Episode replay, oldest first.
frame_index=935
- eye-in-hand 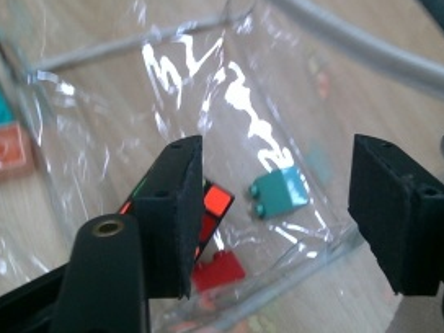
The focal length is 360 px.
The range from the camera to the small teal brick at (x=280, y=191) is 270 mm.
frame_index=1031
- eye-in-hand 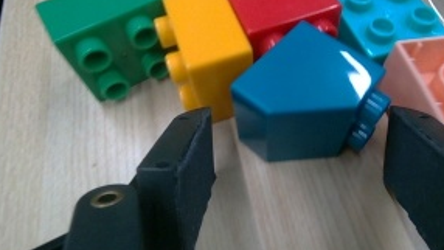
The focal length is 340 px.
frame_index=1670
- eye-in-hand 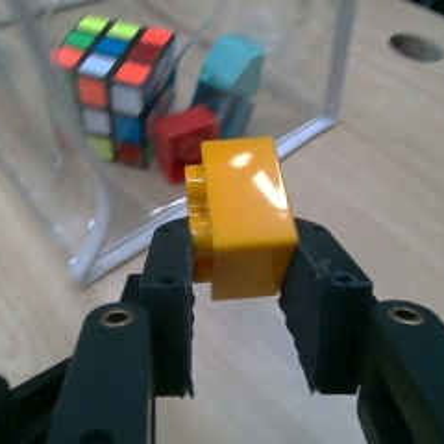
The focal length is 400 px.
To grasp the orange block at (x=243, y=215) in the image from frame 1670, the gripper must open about 25 mm.
